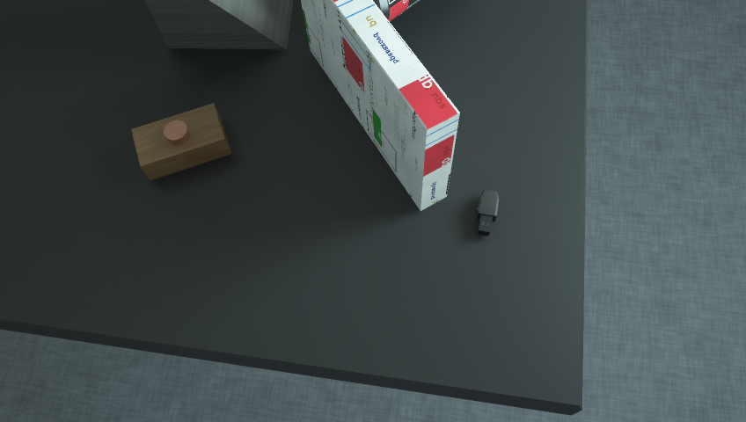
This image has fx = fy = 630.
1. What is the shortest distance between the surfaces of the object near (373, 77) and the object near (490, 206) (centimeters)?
approximately 2.2 centimeters
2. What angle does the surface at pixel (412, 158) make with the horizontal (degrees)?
approximately 90°
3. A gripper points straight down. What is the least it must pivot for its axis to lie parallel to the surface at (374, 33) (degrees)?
approximately 90°
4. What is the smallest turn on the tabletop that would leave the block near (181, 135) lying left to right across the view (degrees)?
approximately 20°
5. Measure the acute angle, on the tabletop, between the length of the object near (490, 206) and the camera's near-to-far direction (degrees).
approximately 16°
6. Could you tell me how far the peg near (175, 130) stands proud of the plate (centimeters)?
approximately 0.8 centimeters
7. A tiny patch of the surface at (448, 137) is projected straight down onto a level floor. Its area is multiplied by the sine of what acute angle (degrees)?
approximately 0°
